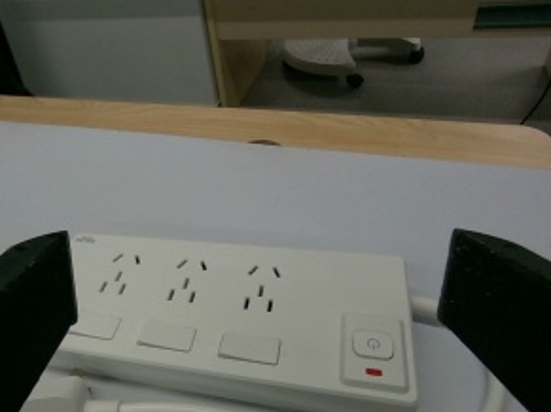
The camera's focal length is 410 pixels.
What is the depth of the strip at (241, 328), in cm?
23.2
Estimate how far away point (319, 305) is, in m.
0.21
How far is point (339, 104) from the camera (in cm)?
156.0
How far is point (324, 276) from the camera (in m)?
0.23
